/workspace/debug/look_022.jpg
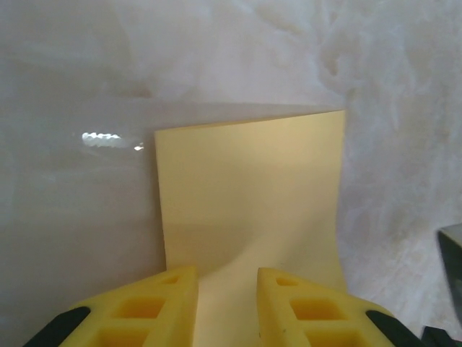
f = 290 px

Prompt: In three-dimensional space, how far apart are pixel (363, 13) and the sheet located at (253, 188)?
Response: roughly 96 mm

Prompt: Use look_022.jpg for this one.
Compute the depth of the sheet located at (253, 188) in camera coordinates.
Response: roughly 109 mm

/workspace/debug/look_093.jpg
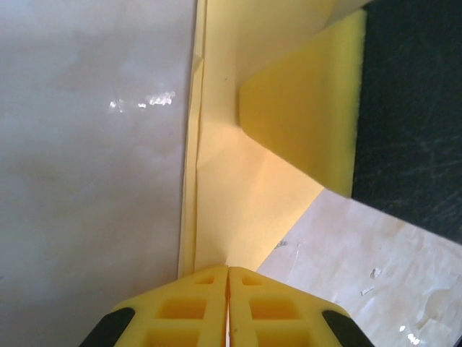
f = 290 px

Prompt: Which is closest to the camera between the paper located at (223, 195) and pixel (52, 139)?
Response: pixel (52, 139)

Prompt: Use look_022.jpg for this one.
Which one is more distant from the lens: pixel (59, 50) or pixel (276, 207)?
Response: pixel (276, 207)

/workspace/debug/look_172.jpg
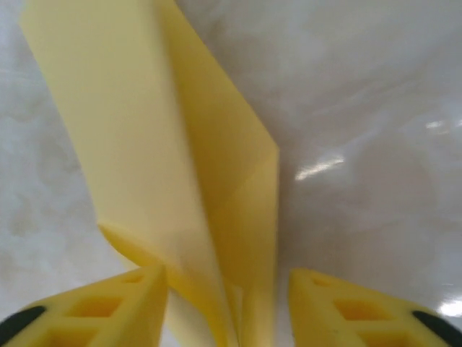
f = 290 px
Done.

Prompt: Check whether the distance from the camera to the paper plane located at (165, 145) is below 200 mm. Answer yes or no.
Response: yes

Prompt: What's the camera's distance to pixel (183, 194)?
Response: roughly 106 mm

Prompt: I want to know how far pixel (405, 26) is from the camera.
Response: roughly 80 mm

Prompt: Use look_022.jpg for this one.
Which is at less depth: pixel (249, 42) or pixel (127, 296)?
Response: pixel (127, 296)

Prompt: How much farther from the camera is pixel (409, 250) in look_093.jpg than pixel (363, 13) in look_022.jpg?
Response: 38 mm

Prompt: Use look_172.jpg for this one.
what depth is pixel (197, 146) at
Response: roughly 101 mm

